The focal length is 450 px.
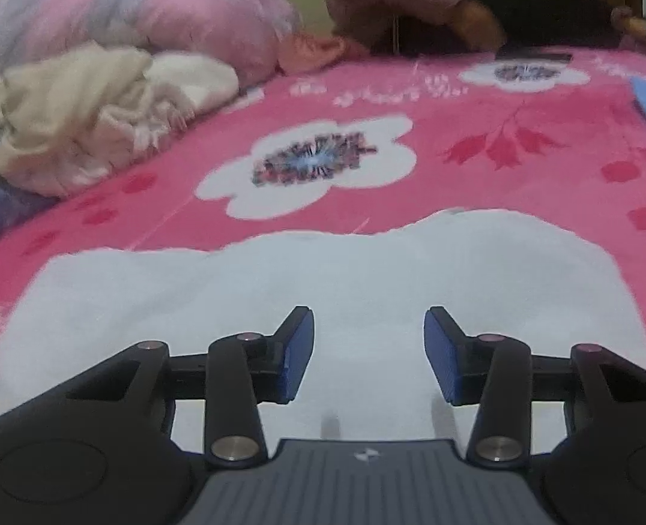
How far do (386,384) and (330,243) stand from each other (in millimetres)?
111

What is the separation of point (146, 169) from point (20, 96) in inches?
9.03

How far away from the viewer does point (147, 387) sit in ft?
0.25

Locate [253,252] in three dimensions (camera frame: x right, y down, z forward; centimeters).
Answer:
(-4.7, -0.6, 29.8)

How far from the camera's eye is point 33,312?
0.992 feet

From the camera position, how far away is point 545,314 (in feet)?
0.66

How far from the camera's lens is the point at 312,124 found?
0.60 m

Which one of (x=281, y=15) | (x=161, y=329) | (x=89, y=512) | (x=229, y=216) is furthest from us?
(x=281, y=15)

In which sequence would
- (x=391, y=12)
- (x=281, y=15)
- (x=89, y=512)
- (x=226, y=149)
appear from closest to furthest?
(x=89, y=512)
(x=226, y=149)
(x=391, y=12)
(x=281, y=15)

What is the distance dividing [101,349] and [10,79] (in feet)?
1.66

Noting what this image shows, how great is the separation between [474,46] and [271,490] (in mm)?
945

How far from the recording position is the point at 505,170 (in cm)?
40.4

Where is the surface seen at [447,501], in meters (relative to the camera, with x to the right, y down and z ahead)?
(0.015, 0.031, 0.049)

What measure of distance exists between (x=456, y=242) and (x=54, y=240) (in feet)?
1.44

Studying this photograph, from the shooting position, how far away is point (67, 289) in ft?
1.02

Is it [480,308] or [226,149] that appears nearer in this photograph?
[480,308]

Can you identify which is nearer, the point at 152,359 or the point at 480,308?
the point at 152,359

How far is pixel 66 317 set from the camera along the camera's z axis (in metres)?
0.29

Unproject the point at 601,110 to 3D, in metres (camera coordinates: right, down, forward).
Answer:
(0.364, -0.194, 0.483)

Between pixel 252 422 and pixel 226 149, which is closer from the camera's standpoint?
pixel 252 422

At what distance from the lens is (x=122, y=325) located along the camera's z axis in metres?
0.27

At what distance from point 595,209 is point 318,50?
82.2cm

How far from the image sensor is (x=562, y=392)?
8.2 centimetres
